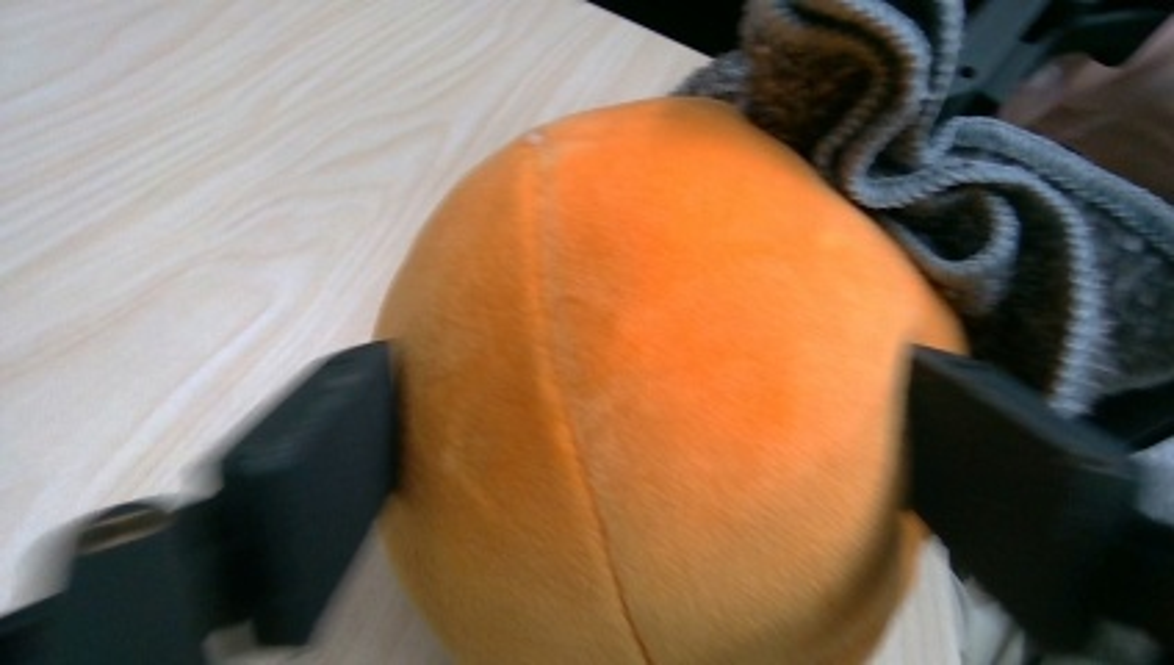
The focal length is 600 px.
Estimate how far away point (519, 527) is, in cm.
7.4
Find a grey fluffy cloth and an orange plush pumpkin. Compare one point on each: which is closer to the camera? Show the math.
Grey fluffy cloth: pixel (956, 206), depth ≈ 10.9 cm
Orange plush pumpkin: pixel (657, 311), depth ≈ 7.6 cm
Compare the depths: 7.6 < 10.9
Answer: orange plush pumpkin
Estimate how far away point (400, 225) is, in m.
0.22
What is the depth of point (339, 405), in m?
0.07
